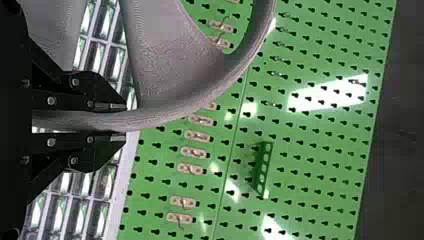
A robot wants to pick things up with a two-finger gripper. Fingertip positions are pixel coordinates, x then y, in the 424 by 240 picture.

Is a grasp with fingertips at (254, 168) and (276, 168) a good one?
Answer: Yes

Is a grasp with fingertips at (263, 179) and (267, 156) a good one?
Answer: No

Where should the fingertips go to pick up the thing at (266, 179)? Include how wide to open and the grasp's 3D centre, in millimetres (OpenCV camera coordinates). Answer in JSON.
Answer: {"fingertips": [[254, 169], [276, 169]], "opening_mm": 70, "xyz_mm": [157, 142, 650]}

